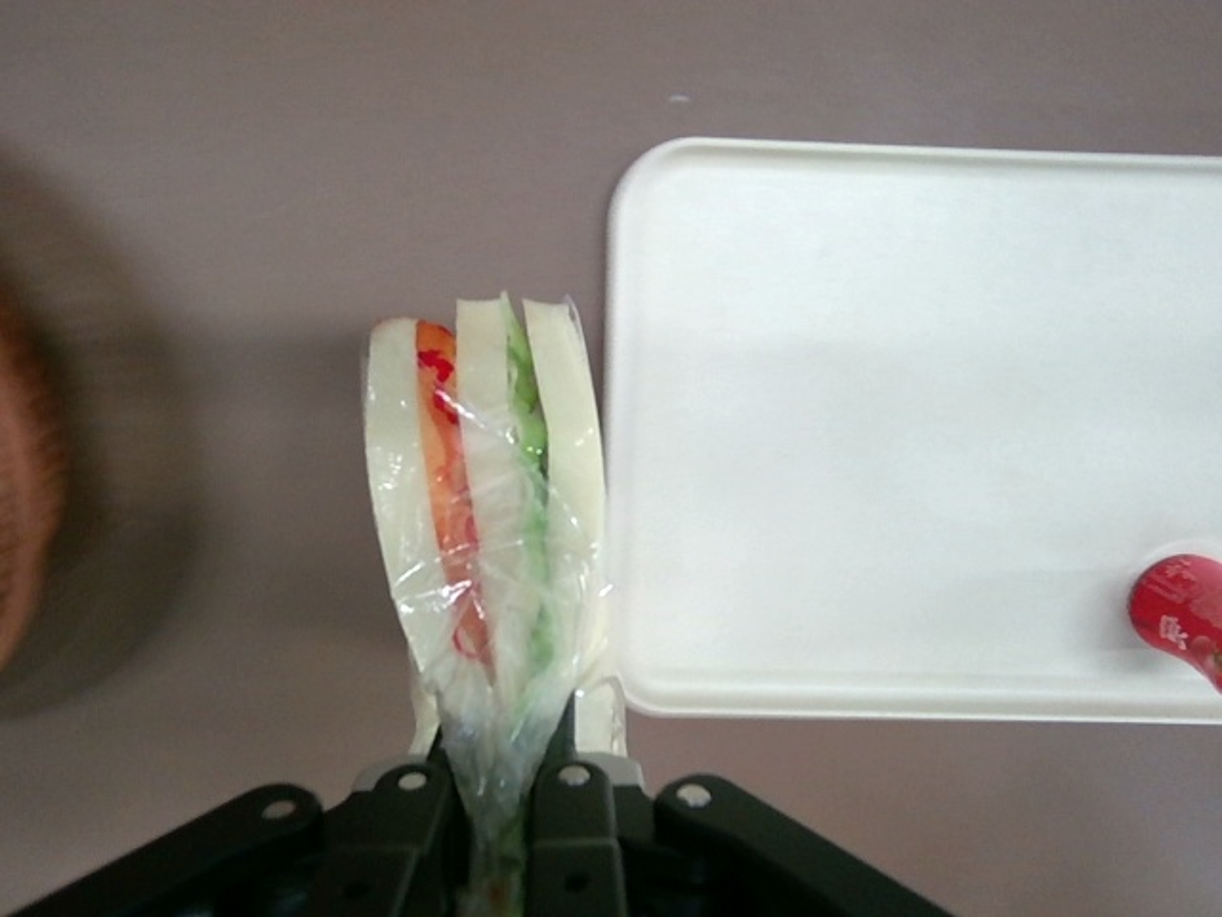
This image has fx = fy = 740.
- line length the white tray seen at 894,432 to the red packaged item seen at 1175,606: 15.6 centimetres.
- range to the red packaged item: 34.7 centimetres.
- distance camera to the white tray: 34.7 centimetres.
